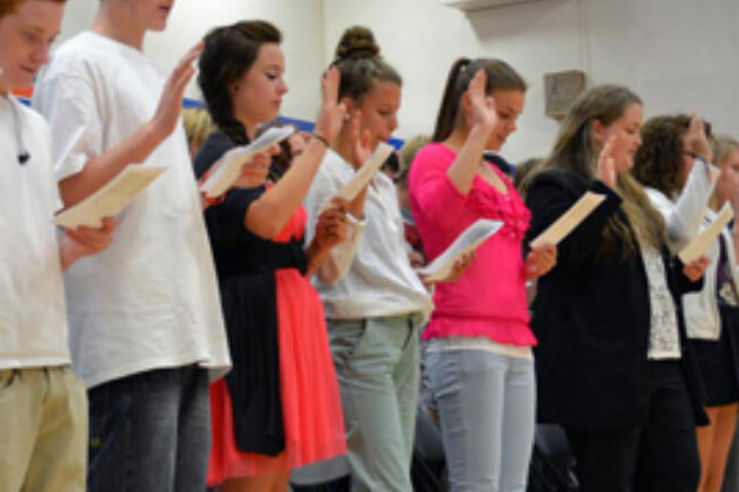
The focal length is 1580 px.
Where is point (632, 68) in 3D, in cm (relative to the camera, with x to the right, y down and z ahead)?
(176, -119, 1079)

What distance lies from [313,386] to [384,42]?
856 centimetres

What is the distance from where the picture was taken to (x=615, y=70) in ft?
35.5

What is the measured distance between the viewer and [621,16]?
1085cm

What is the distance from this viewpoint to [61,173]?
2748 millimetres

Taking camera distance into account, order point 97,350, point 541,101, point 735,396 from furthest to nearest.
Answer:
point 541,101 > point 735,396 > point 97,350

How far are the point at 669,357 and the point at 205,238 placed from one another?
2.01 meters

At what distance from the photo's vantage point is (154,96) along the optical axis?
2.95 metres

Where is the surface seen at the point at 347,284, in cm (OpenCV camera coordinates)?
(-5, 9, 359)

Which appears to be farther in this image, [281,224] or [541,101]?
[541,101]

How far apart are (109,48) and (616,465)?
208cm

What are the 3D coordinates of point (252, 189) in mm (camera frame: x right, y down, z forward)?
(-235, -114, 3182)

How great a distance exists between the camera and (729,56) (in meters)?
10.5

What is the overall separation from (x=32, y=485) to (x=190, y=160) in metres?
0.88

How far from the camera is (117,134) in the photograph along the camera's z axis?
114 inches

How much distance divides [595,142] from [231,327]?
1.67m

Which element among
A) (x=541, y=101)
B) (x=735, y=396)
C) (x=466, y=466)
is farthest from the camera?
(x=541, y=101)

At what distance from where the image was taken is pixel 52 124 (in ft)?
9.23

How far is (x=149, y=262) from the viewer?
2.76 m

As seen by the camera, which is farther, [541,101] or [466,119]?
[541,101]

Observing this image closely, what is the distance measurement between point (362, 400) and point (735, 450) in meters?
2.14

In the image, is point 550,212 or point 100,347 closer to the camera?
point 100,347

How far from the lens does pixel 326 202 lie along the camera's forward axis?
355 cm
